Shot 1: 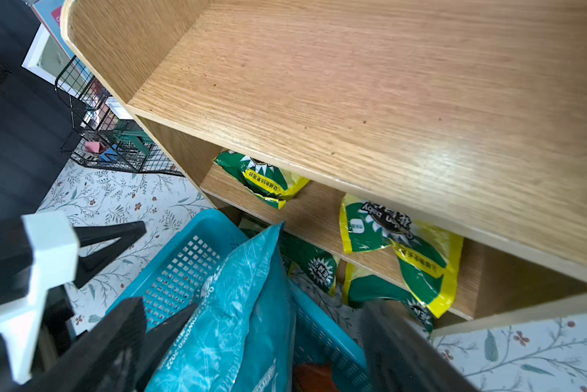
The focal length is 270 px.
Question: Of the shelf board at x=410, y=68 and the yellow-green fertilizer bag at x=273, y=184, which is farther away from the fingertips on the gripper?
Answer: the yellow-green fertilizer bag

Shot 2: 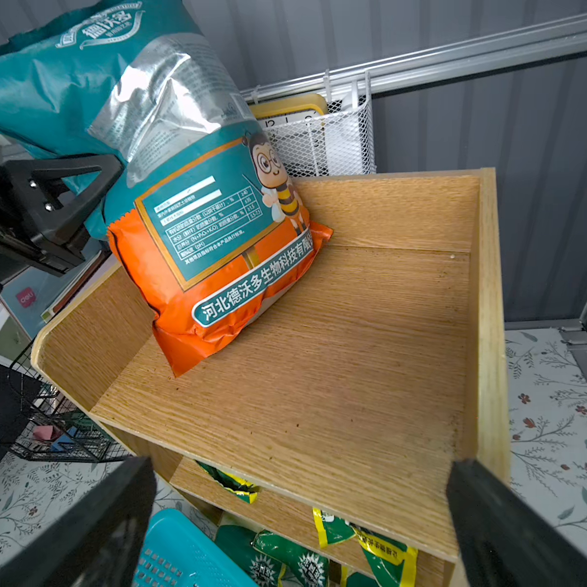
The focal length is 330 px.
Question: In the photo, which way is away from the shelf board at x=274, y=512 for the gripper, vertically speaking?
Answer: up

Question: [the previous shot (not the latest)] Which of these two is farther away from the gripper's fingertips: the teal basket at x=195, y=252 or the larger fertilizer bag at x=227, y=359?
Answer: the teal basket

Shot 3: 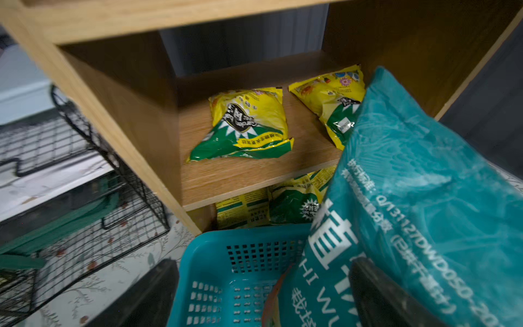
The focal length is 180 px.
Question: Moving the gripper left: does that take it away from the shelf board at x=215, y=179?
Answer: no

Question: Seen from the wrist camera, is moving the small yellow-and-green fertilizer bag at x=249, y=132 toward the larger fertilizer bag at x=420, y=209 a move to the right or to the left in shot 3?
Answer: right

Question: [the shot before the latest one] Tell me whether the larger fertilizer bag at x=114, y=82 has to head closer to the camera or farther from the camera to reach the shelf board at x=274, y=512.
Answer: farther

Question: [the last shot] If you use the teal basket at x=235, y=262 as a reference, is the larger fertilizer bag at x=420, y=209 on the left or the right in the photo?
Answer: right

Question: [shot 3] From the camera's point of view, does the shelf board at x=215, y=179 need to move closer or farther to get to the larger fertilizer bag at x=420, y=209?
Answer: closer

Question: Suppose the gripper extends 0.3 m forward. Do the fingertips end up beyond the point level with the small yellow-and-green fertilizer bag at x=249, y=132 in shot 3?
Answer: yes

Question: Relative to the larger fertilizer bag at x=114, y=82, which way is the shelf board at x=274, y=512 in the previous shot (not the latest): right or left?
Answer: right

